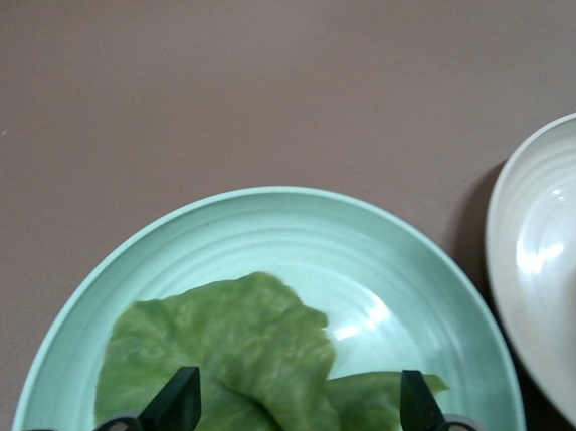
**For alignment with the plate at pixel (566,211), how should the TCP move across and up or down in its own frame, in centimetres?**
right by 14.7 centimetres; up by 7.6 centimetres

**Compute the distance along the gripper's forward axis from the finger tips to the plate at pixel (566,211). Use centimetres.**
about 6.1 centimetres

